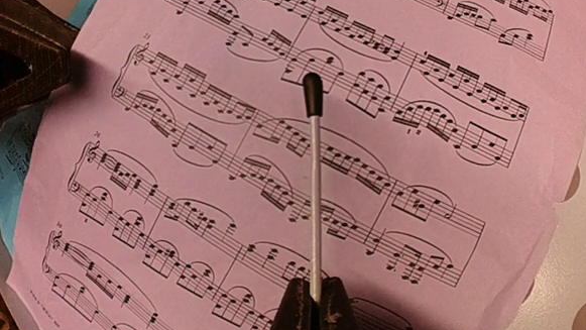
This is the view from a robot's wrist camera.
Prompt: Relative to the gripper, where exactly is the pink page at (424,14): left/right, above/below, ahead/behind (inches)? Digits only. Positive means right and down and forward.
Response: 1.7, -2.7, 2.7

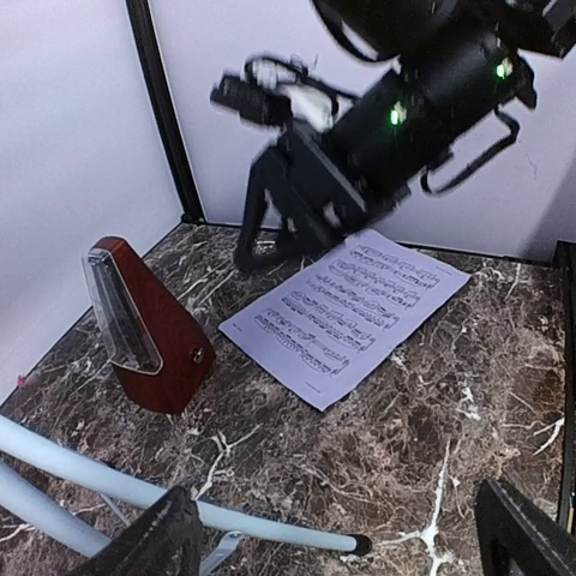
Prompt: Relative to the gripper, where exactly is the tripod legs at (101,487): left/right, above/below, ahead/behind (inches)? Digits only. Positive means right and down and forward.
Response: -4.0, 2.0, 1.4

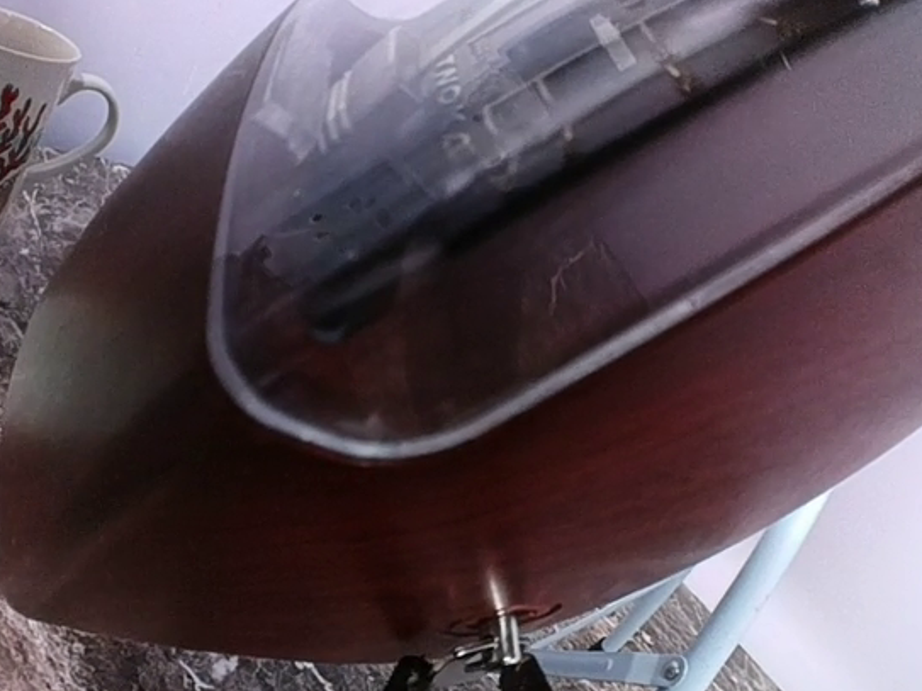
Prompt: Relative to the gripper, where exactly is the small metal key at (498,632): left/right, above/below, ahead/behind (inches)? Digits only. Use signs: + is right and down and forward.
Response: 0.2, -0.6, -0.1

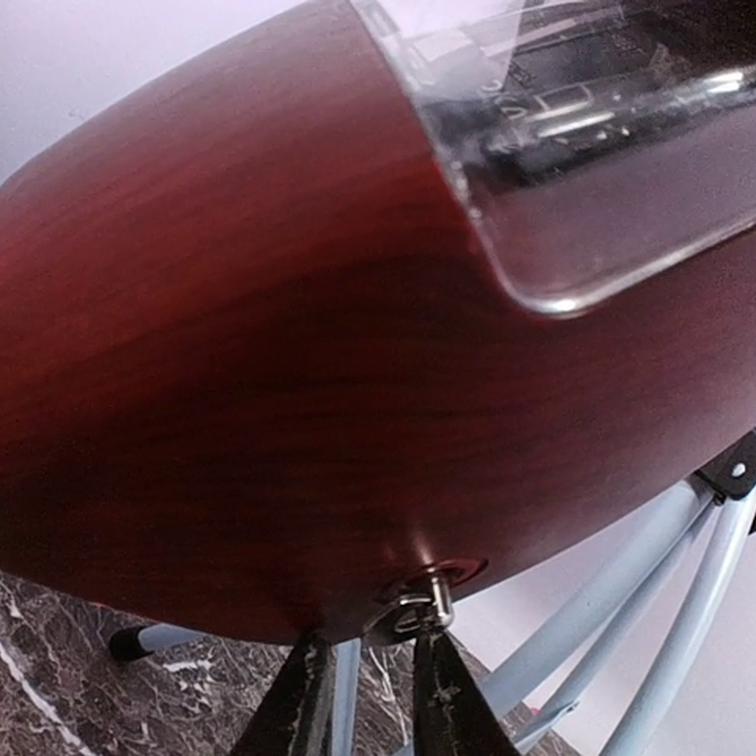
Prompt: Relative to the gripper, where exactly is the metronome at (229,347): left/right, above/below, ahead/behind (inches)? Digits only. Use signs: + is right and down and forward.
Response: -0.4, -2.9, -1.1

